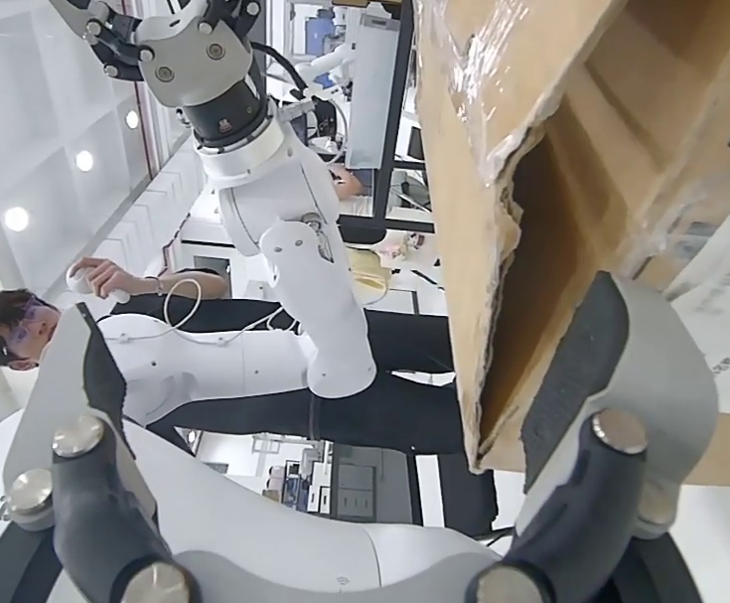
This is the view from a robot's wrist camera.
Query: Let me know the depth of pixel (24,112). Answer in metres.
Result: 4.202 m.
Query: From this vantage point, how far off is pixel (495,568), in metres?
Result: 0.061 m.
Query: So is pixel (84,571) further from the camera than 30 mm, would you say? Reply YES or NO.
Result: YES.
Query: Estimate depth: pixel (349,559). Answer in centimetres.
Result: 47.0 cm.
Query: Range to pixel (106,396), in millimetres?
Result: 95 mm.
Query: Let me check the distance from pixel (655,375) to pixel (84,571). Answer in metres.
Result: 0.087 m.
